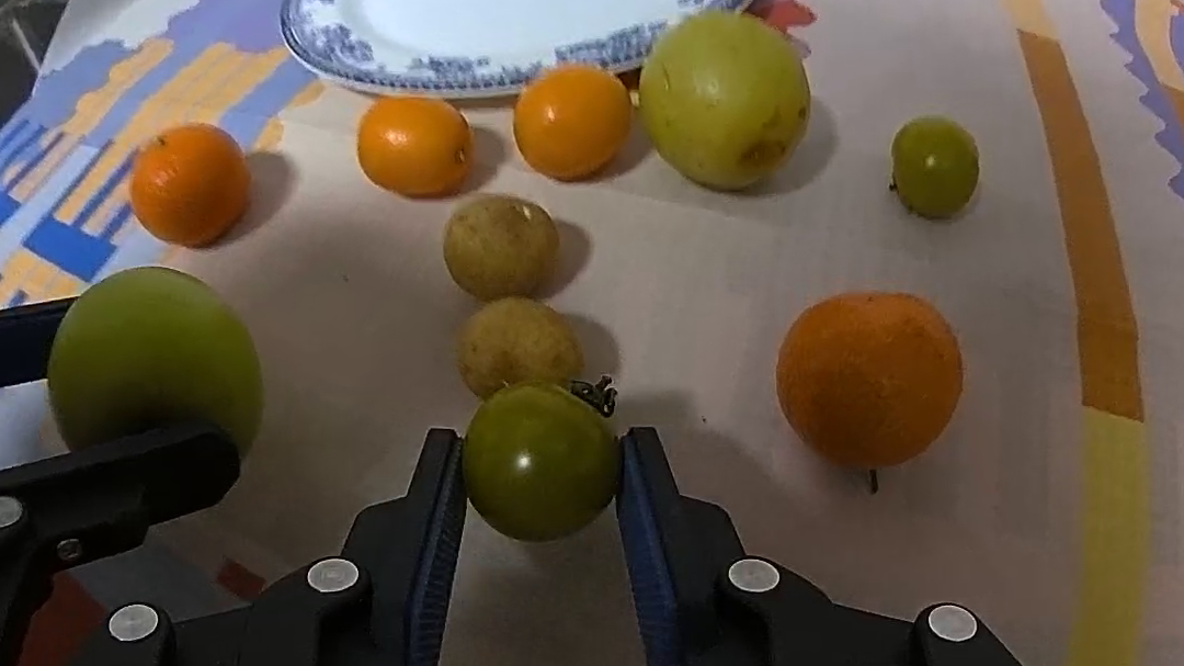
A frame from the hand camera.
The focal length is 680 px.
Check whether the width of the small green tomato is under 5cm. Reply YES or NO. YES
